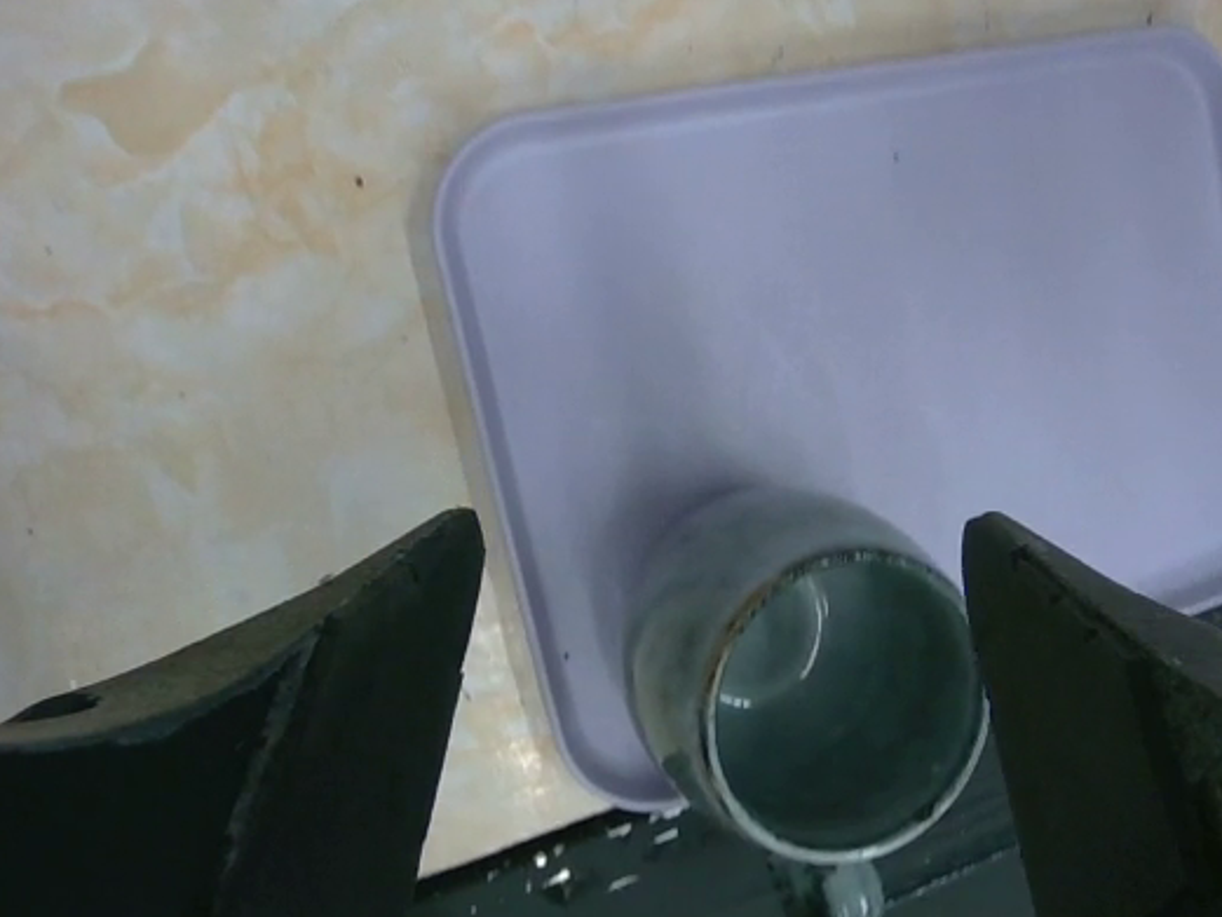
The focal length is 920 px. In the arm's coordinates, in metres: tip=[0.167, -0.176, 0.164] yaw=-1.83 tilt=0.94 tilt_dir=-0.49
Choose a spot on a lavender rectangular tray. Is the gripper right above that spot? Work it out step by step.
Lavender rectangular tray: pixel (944, 289)
Where the gripper would land: (589, 494)
Offset right in the picture ≈ 0.126 m
Offset up in the picture ≈ 0.072 m
Picture right, in the arm's axes = (cos(yaw), sin(yaw)) = (cos(-1.83), sin(-1.83)) = (-0.256, -0.967)
Picture up, in the arm's axes = (-sin(yaw), cos(yaw)) = (0.967, -0.256)
Move = offset right · picture right + offset up · picture up = 0.126 · (-0.256, -0.967) + 0.072 · (0.967, -0.256) = (0.037, -0.140) m
Target = tip + move = (0.167, -0.176) + (0.037, -0.140) = (0.204, -0.316) m
Distance to move = √(0.037² + (-0.140)²) = 0.145 m
Lined up (within 0.02 m)? 0.145 ≥ 0.02, so no
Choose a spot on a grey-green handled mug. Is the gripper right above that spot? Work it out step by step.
Grey-green handled mug: pixel (808, 700)
Where the gripper would land: (589, 494)
Offset right in the picture ≈ 0.068 m
Offset up in the picture ≈ -0.066 m
Picture right, in the arm's axes = (cos(yaw), sin(yaw)) = (cos(-1.83), sin(-1.83)) = (-0.256, -0.967)
Picture up, in the arm's axes = (-sin(yaw), cos(yaw)) = (0.967, -0.256)
Move = offset right · picture right + offset up · picture up = 0.068 · (-0.256, -0.967) + (-0.066) · (0.967, -0.256) = (-0.081, -0.049) m
Target = tip + move = (0.167, -0.176) + (-0.081, -0.049) = (0.086, -0.225) m
Distance to move = √((-0.081)² + (-0.049)²) = 0.095 m
Lined up (within 0.02 m)? 0.095 ≥ 0.02, so no
